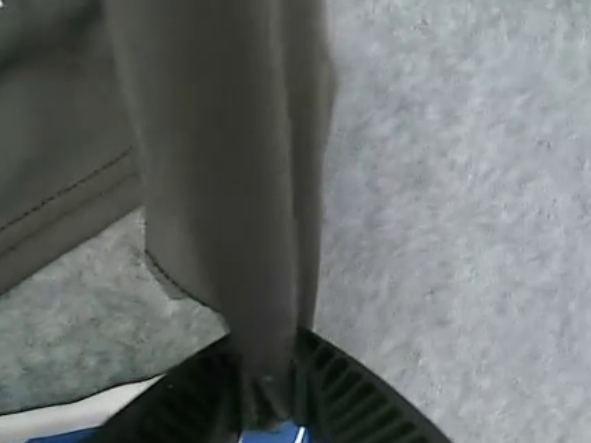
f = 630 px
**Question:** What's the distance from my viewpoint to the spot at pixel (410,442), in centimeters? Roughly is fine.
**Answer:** Roughly 10 cm

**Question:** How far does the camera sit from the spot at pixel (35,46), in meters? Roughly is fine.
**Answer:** Roughly 0.18 m

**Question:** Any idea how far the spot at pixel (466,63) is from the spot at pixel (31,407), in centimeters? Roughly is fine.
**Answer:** Roughly 21 cm

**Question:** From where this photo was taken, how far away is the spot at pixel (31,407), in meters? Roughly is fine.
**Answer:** Roughly 0.21 m

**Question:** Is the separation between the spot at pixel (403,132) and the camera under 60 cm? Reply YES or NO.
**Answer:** YES

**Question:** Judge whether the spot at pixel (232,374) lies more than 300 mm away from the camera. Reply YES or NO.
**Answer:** NO

